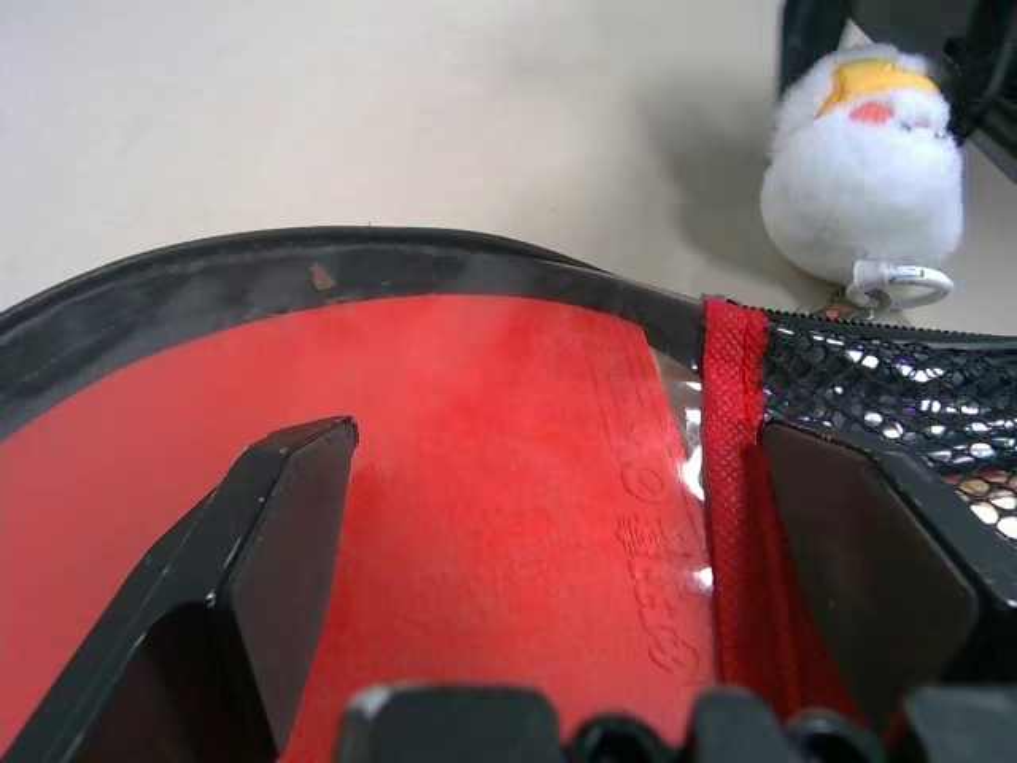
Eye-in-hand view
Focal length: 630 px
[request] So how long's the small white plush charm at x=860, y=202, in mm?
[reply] Approx. 63 millimetres.
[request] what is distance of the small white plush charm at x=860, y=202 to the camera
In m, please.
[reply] Approx. 0.140 metres.
